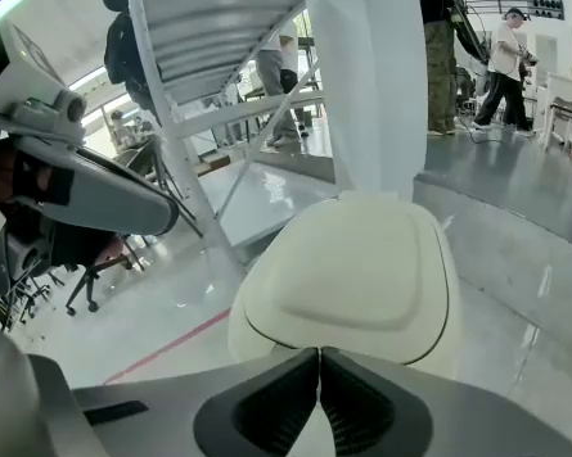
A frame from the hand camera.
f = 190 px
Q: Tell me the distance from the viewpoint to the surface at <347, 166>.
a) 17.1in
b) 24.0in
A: b
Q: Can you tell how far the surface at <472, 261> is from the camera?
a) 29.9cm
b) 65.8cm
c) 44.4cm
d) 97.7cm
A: c
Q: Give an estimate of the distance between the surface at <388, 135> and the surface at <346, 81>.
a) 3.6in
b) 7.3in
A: b
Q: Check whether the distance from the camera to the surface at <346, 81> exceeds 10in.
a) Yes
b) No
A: a
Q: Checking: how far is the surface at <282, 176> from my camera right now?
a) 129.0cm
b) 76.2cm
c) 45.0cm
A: a
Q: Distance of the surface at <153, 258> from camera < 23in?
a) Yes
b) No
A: b
